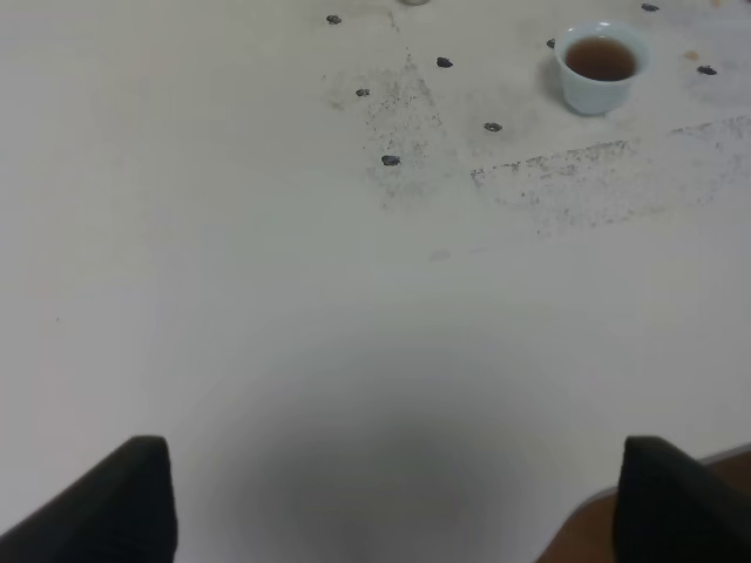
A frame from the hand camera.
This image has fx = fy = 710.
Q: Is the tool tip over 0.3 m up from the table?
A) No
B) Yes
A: A
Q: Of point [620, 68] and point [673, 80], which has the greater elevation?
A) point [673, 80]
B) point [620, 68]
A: B
